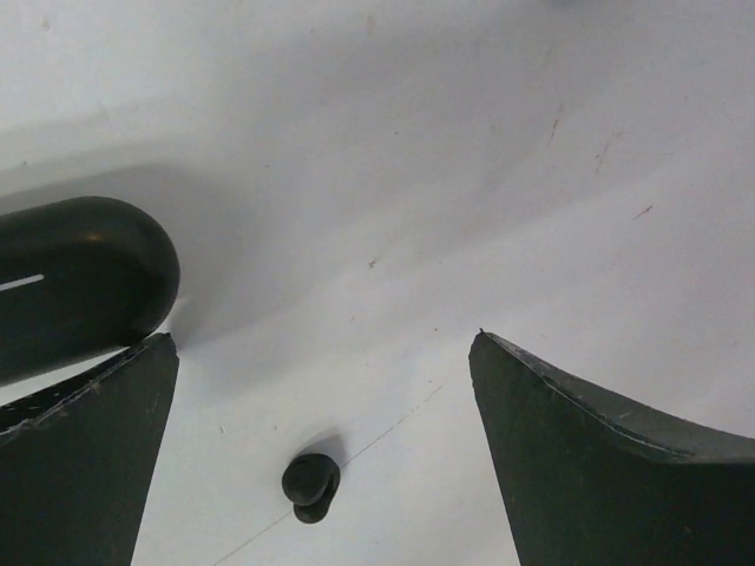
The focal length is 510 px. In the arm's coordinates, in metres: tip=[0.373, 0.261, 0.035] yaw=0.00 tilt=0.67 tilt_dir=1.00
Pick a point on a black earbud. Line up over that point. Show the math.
Black earbud: pixel (310, 478)
Going straight down, the gripper lands at: (299, 319)
Offset right in the image ~ 0.001 m
Offset up in the image ~ -0.059 m
Image right, in the arm's axes = (cos(yaw), sin(yaw)) = (cos(0.00), sin(0.00)) = (1.000, 0.000)
Image up, in the arm's axes = (-sin(yaw), cos(yaw)) = (0.000, 1.000)
Move = offset right * image right + offset up * image up = 0.001 * (1.000, 0.000) + (-0.059) * (0.000, 1.000) = (0.001, -0.059) m
Target = tip + move = (0.373, 0.261) + (0.001, -0.059) = (0.374, 0.202) m
Length of the move = sqrt(0.001**2 + (-0.059)**2) = 0.059 m
Lined up already (within 0.02 m)? 0.059 >= 0.02, so no
